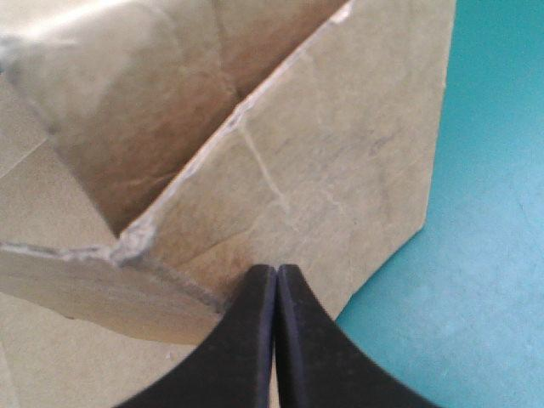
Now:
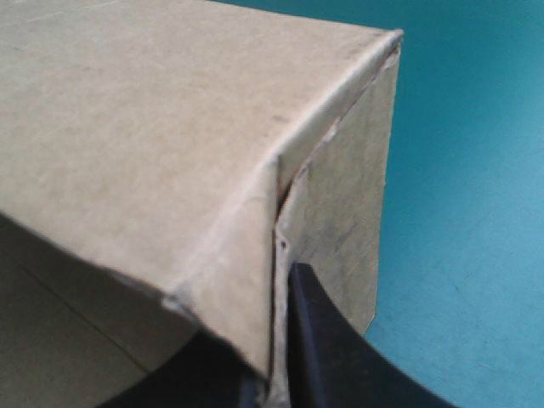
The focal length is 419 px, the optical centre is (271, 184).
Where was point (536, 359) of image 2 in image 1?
out of view
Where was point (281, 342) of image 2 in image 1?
moved
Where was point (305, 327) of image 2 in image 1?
on the gripper
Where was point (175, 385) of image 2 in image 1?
on the gripper
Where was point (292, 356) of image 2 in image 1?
on the gripper
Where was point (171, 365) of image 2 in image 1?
on the gripper
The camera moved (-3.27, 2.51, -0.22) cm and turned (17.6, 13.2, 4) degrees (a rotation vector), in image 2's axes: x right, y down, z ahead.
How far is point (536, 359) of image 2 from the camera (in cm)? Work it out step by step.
Match in image 1: out of view, so can't triangulate
Depth by eye ≈ 22.3 cm
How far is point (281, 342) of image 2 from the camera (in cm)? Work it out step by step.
Match in image 1: it moved, so can't triangulate
Depth by eye ≈ 8.9 cm
